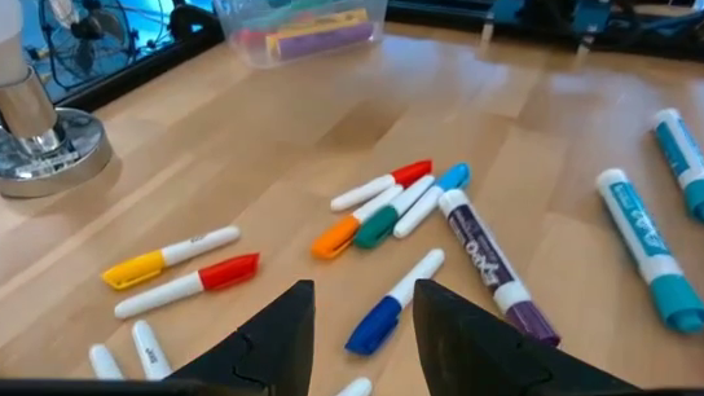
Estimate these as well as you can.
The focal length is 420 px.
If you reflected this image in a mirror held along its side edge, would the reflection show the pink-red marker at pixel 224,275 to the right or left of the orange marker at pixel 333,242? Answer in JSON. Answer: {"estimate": "right"}
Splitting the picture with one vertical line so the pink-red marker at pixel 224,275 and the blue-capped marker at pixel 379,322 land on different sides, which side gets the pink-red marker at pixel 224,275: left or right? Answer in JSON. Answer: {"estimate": "left"}
